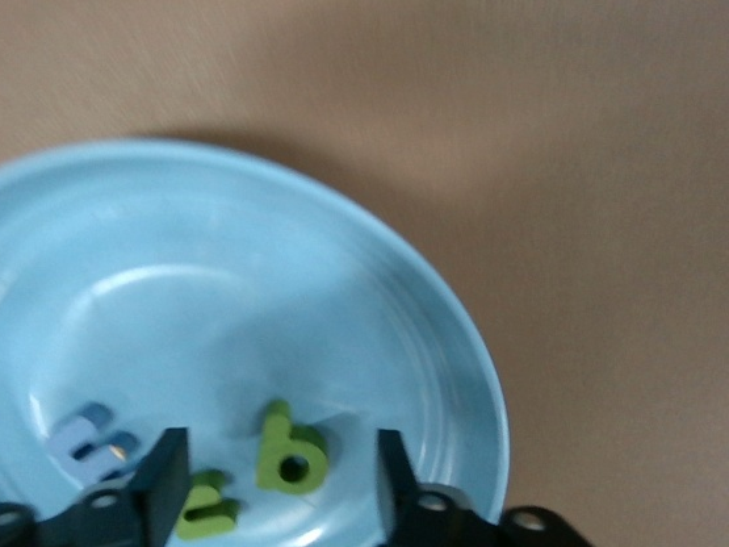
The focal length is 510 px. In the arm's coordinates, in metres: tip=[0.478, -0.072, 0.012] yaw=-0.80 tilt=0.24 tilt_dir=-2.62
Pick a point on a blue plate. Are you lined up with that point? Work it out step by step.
Blue plate: at (218, 274)
Where the gripper would land: (282, 462)
Error right in the image ~ -0.017 m
Error up in the image ~ 0.063 m
Image right, in the arm's axes = (cos(yaw), sin(yaw)) = (cos(-0.80), sin(-0.80)) = (0.697, -0.717)
Image up, in the arm's axes = (-sin(yaw), cos(yaw)) = (0.717, 0.697)
Move = error right * image right + error up * image up = -0.017 * (0.697, -0.717) + 0.063 * (0.717, 0.697) = (0.033, 0.056) m
New position = tip + move = (0.478, -0.072) + (0.033, 0.056) = (0.511, -0.016) m
Length of the move = sqrt(0.033**2 + 0.056**2) = 0.065 m
Lined up (within 0.02 m)? 0.065 >= 0.02, so no
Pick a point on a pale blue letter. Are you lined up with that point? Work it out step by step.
Pale blue letter: at (88, 438)
Where the gripper would land: (282, 462)
Error right in the image ~ -0.067 m
Error up in the image ~ 0.005 m
Image right, in the arm's axes = (cos(yaw), sin(yaw)) = (cos(-0.80), sin(-0.80)) = (0.697, -0.717)
Image up, in the arm's axes = (-sin(yaw), cos(yaw)) = (0.717, 0.697)
Move = error right * image right + error up * image up = -0.067 * (0.697, -0.717) + 0.005 * (0.717, 0.697) = (-0.043, 0.052) m
New position = tip + move = (0.478, -0.072) + (-0.043, 0.052) = (0.435, -0.020) m
Length of the move = sqrt((-0.043)**2 + 0.052**2) = 0.067 m
Lined up (within 0.02 m)? 0.067 >= 0.02, so no
